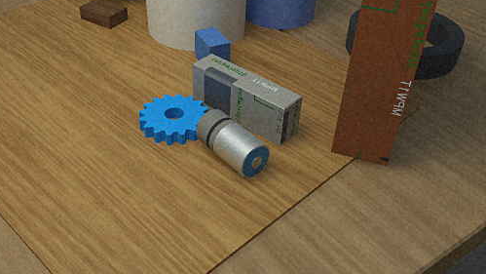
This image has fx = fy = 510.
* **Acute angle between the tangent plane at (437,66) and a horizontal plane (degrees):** 90
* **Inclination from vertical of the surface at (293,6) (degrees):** 0
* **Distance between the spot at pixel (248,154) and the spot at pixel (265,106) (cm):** 4.7
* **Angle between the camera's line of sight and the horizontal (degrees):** 38
